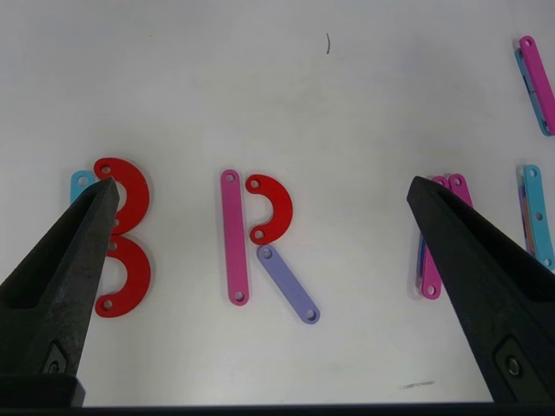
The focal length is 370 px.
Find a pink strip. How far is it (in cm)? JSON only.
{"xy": [237, 275], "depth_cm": 34.7}
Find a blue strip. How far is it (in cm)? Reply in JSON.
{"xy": [532, 174], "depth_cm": 42.3}
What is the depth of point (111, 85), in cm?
37.0
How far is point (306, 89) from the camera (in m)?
0.405
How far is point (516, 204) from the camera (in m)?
0.419
